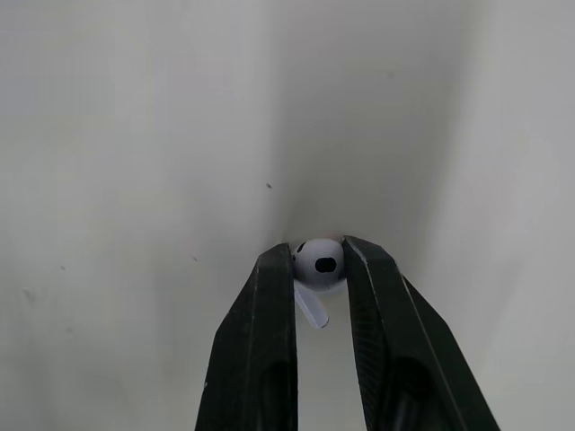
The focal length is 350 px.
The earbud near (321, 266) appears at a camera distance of 94mm.
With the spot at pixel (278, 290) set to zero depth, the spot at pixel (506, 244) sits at 34mm.
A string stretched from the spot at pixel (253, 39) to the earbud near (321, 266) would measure 58mm.
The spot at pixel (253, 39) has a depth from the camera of 79mm.
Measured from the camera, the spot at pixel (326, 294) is 99mm away.
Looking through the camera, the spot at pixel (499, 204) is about 100mm away.
